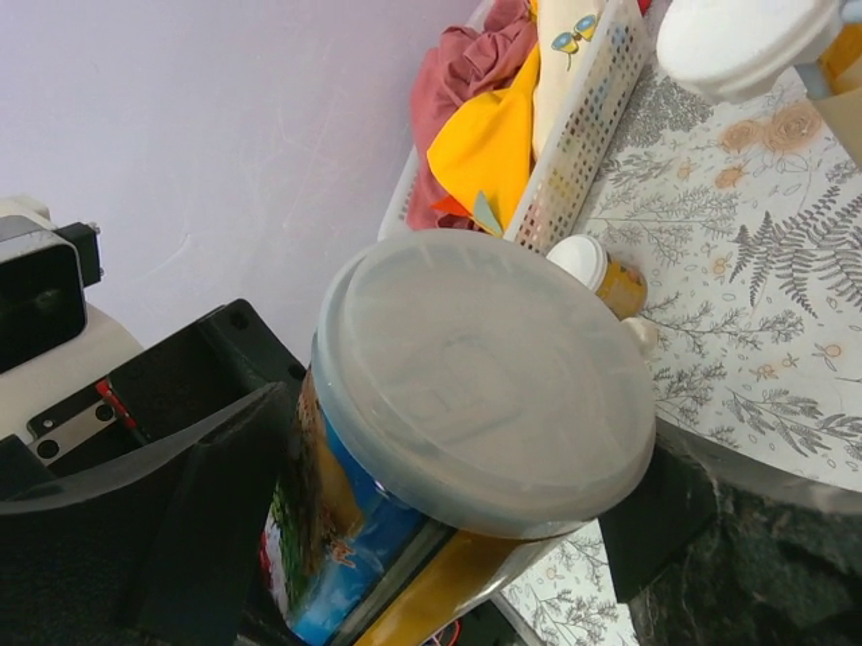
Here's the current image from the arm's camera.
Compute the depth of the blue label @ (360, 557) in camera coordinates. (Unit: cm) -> I'd estimate 9.7 cm.
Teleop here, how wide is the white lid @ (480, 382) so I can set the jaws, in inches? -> I'd put it at 2.3 in.
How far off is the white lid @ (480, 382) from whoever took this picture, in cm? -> It's 8.6 cm away.
